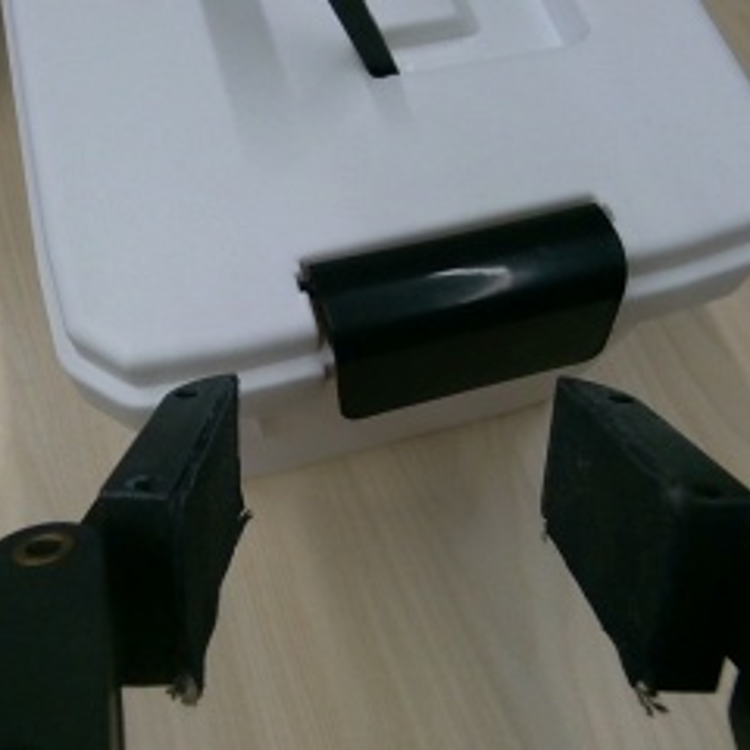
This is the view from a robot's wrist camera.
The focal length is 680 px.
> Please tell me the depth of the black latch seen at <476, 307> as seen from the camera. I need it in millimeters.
Roughly 144 mm from the viewpoint.
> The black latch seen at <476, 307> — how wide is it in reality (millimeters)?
35 mm, roughly.
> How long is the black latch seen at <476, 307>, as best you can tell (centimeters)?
It measures roughly 6.6 cm.
